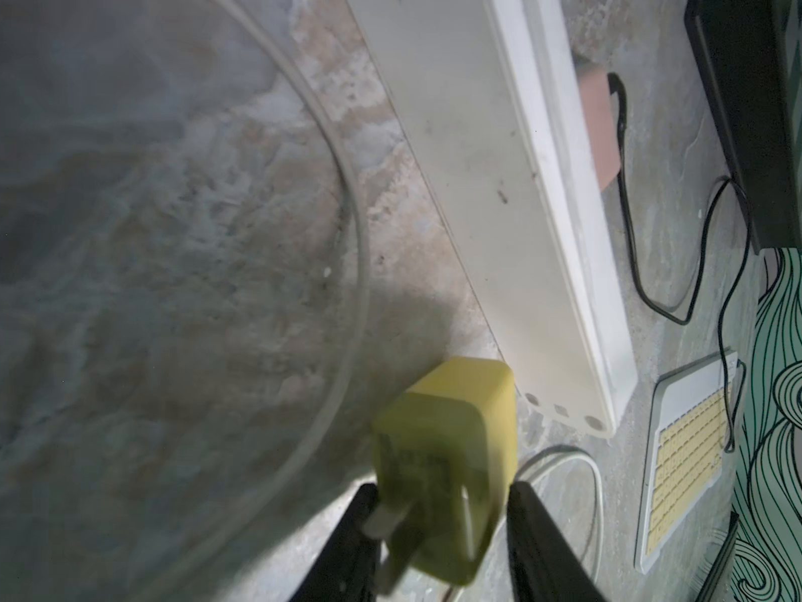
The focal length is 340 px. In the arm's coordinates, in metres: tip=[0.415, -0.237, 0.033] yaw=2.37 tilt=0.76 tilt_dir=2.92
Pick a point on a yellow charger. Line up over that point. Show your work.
Yellow charger: pixel (452, 417)
Spot straight below the gripper: (443, 497)
Offset right in the image ≈ -0.002 m
Offset up in the image ≈ 0.025 m
Image right, in the arm's axes = (cos(yaw), sin(yaw)) = (cos(2.37), sin(2.37)) = (-0.717, 0.697)
Image up, in the arm's axes = (-sin(yaw), cos(yaw)) = (-0.697, -0.717)
Move = offset right × image right + offset up × image up = -0.002 × (-0.717, 0.697) + 0.025 × (-0.697, -0.717) = (-0.016, -0.019) m
Target = tip + move = (0.415, -0.237) + (-0.016, -0.019) = (0.399, -0.256) m
Length of the move = √((-0.016)² + (-0.019)²) = 0.025 m
Lined up to begin with (within 0.02 m)? 0.025 ≥ 0.02, so no
